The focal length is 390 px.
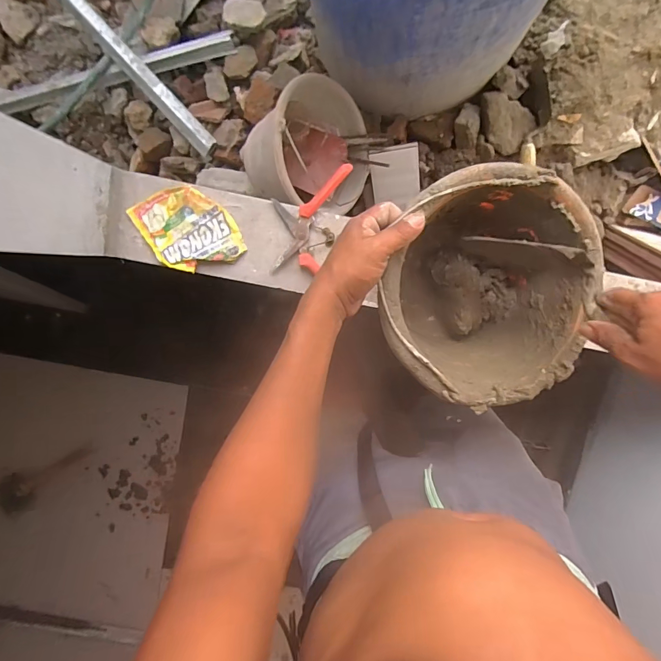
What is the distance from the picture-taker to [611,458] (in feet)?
3.198

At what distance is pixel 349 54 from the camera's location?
2.513 ft

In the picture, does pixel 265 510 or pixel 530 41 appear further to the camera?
pixel 530 41

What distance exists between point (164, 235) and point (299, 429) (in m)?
0.378

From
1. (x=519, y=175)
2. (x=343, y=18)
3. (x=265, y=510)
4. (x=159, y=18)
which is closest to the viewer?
(x=265, y=510)

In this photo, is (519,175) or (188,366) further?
(188,366)

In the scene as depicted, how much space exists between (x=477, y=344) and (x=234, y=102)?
931mm

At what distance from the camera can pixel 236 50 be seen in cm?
102.1

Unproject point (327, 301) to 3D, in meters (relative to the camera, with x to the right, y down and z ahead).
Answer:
(-0.003, -0.026, 0.360)

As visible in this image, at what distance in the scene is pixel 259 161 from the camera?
2.909 ft

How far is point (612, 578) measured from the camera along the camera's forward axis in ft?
3.058

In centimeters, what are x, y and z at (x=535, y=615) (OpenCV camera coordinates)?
(12.0, 16.7, 23.0)

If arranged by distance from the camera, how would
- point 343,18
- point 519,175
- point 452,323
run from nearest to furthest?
point 519,175 < point 452,323 < point 343,18

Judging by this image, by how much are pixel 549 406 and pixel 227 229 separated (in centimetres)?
104.9

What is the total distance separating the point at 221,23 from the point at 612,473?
154.0 centimetres

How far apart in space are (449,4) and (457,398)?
1.823ft

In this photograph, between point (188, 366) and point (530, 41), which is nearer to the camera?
point (530, 41)

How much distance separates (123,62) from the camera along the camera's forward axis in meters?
0.987

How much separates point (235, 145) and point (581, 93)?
0.815 metres

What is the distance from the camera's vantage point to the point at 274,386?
334 millimetres

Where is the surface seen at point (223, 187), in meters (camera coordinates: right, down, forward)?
(-0.268, -0.360, 0.989)

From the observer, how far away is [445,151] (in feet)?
3.086

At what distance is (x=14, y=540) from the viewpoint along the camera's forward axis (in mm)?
1094
